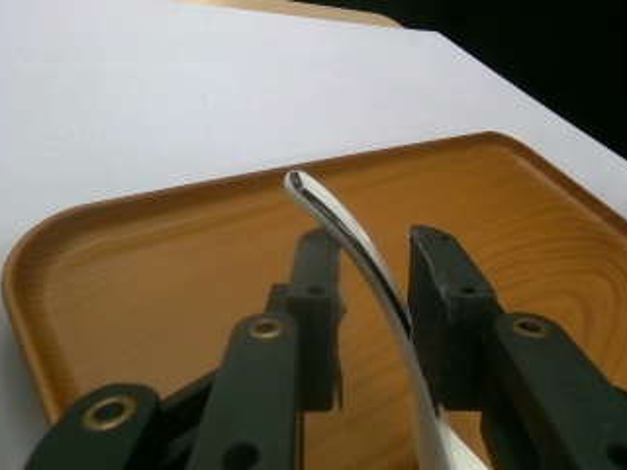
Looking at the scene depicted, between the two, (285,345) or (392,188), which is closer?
(285,345)

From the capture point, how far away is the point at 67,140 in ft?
0.663

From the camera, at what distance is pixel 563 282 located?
24.7cm

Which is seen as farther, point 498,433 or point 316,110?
point 316,110

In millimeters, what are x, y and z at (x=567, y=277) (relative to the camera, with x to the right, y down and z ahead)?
(156, 26, 253)

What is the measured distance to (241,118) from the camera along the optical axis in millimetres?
266

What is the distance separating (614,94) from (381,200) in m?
1.001

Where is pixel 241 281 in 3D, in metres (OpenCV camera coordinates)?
(-0.028, 0.018, 0.172)

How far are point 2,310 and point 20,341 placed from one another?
25 millimetres

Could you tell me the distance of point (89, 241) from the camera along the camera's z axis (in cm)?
16.1

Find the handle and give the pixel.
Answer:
(359, 255)

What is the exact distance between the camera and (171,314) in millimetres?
152

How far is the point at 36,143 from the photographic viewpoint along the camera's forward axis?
193mm

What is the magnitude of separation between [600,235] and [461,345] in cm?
30.1

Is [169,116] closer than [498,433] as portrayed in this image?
No

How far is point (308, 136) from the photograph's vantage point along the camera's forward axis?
27.7 cm

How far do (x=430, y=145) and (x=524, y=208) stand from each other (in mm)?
82

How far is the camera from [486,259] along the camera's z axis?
239 millimetres
